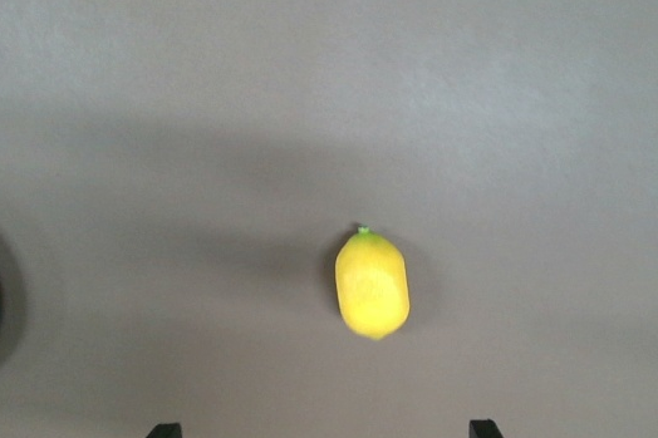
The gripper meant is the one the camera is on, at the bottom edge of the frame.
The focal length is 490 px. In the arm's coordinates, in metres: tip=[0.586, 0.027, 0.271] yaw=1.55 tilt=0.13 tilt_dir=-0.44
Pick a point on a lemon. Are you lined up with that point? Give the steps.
Lemon: at (369, 266)
Where the gripper would land: (357, 264)
Error right in the image ≈ 0.009 m
Error up in the image ≈ -0.002 m
Image right, in the arm's axes = (cos(yaw), sin(yaw)) = (cos(1.55), sin(1.55)) = (0.021, 1.000)
Image up, in the arm's axes = (-sin(yaw), cos(yaw)) = (-1.000, 0.021)
Move = error right · image right + error up · image up = 0.009 · (0.021, 1.000) + (-0.002) · (-1.000, 0.021) = (0.002, 0.009) m
Target = tip + move = (0.586, 0.027) + (0.002, 0.009) = (0.588, 0.036) m
Length of the move = √(0.002² + 0.009²) = 0.009 m
Lined up (within 0.02 m)? 0.009 < 0.02, so yes
